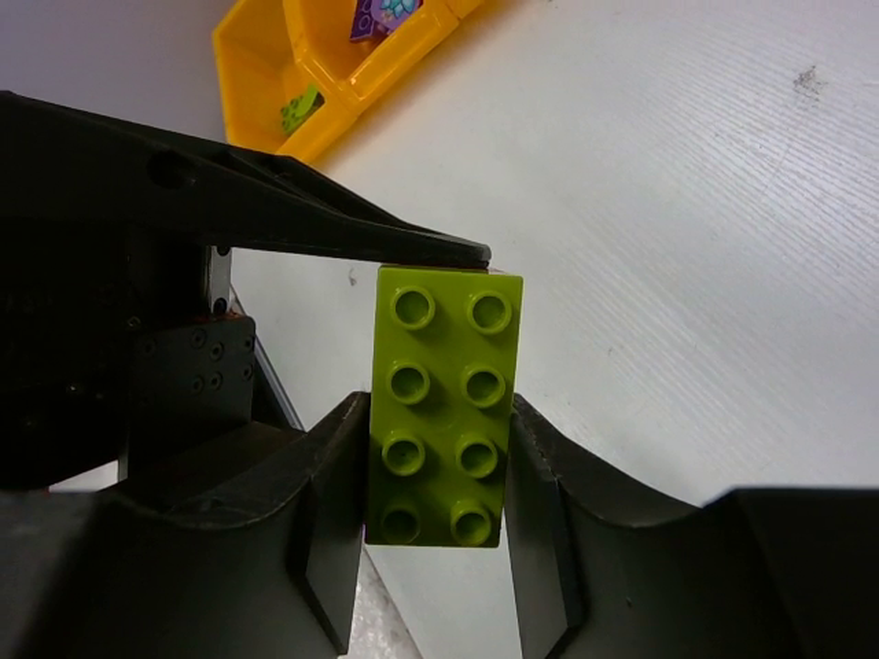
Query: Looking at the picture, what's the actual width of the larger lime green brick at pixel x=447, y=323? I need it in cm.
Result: The larger lime green brick at pixel x=447, y=323: about 3.0 cm.
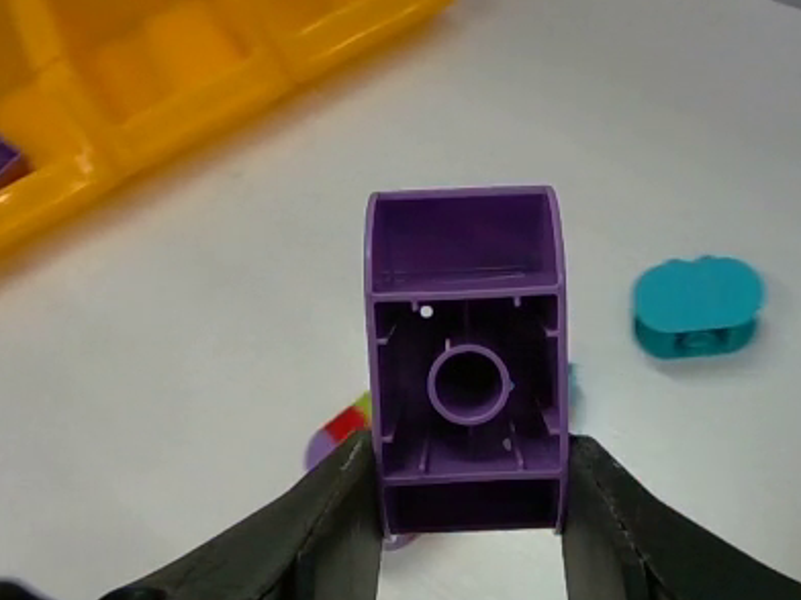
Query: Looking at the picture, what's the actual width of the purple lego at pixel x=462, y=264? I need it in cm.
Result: The purple lego at pixel x=462, y=264: about 3.0 cm.
